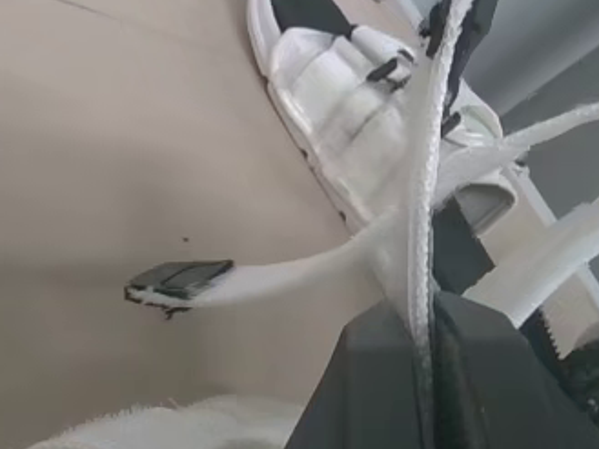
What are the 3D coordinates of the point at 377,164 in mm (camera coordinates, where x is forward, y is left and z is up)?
(325, -36, 27)

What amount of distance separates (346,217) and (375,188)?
22 mm

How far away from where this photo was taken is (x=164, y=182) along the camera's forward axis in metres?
0.25

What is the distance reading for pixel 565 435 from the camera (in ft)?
0.21

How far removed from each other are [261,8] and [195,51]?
0.05m

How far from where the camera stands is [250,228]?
27.8 cm

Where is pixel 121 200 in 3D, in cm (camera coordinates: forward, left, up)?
(22.9, 5.5, 0.7)

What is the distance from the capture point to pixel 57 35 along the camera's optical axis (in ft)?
0.86

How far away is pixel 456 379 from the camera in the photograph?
0.233ft

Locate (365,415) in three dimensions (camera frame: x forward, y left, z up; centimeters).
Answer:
(6.5, -0.6, -1.8)

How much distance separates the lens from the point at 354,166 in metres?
0.33

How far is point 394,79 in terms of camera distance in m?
0.33

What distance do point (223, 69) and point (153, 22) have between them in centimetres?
3.8

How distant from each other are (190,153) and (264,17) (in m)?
0.11

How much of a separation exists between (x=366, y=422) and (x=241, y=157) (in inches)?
9.92

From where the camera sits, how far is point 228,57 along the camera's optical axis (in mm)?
364

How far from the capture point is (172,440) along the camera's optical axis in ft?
0.36
